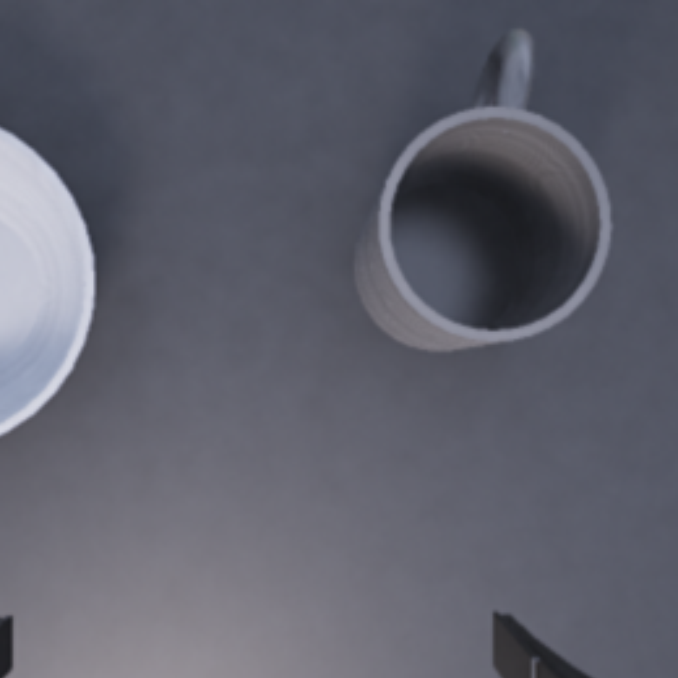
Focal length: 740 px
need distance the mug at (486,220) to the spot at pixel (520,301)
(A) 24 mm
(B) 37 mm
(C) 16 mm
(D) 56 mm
B
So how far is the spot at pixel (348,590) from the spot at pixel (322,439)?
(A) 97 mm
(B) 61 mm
B
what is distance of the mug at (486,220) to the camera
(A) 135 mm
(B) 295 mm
B
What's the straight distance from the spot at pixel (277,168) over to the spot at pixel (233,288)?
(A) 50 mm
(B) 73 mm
A
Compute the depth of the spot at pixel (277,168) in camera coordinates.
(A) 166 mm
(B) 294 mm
B
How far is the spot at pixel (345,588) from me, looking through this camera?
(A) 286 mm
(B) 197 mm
A
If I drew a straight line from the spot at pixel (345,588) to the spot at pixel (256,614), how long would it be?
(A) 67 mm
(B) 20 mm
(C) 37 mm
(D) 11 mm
C
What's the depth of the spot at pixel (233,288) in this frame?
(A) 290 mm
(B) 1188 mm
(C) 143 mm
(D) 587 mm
A
